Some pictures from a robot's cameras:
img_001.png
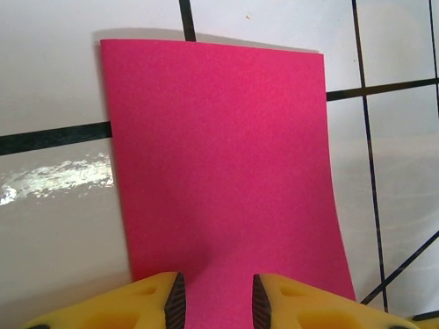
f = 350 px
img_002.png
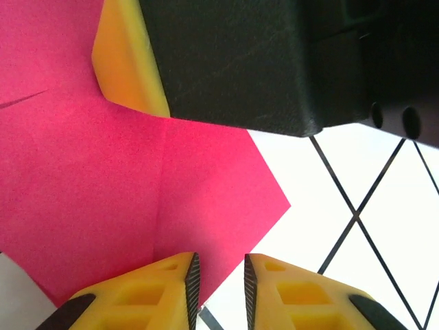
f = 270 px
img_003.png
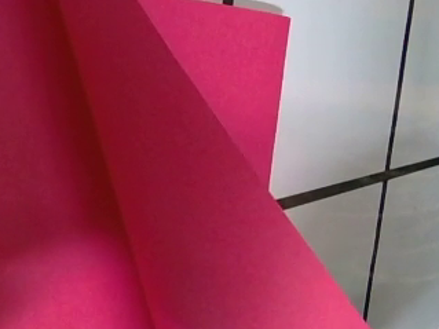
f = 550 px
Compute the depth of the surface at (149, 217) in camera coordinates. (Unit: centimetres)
10.1
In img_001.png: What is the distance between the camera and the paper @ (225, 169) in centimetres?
11.0
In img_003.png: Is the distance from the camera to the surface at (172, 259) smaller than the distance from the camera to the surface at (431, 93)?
yes
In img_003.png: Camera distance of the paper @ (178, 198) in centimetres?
9.8
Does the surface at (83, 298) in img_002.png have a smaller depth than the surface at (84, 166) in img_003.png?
yes
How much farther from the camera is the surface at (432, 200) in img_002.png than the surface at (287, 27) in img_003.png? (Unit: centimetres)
6.6
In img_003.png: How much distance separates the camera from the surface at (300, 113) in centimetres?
16.2
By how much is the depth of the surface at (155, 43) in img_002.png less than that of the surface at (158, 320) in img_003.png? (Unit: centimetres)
5.3
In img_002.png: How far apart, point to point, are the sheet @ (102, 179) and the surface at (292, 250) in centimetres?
9.2
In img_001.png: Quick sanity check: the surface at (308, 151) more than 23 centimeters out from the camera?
no
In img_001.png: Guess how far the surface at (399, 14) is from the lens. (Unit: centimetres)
19.4
